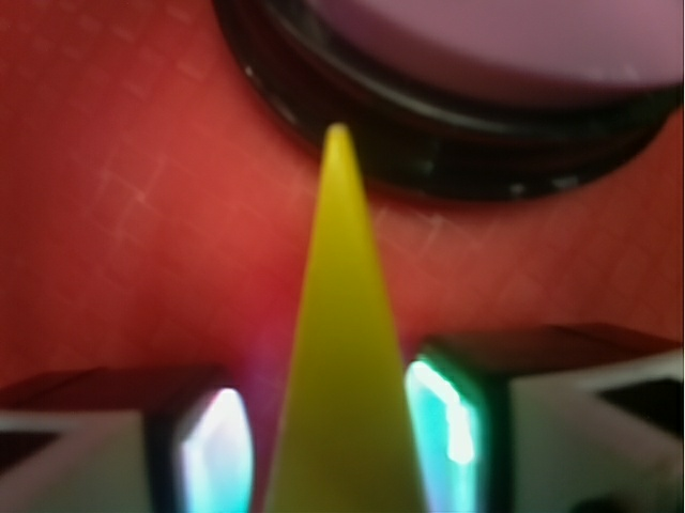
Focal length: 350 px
the point at (39, 58) distance to camera - 7.7 centimeters.
estimated depth of the point at (19, 355) - 7.8 centimeters.
sensor-to-point at (31, 115) distance - 7.7 centimeters.
estimated depth of the point at (154, 222) - 7.7 centimeters.
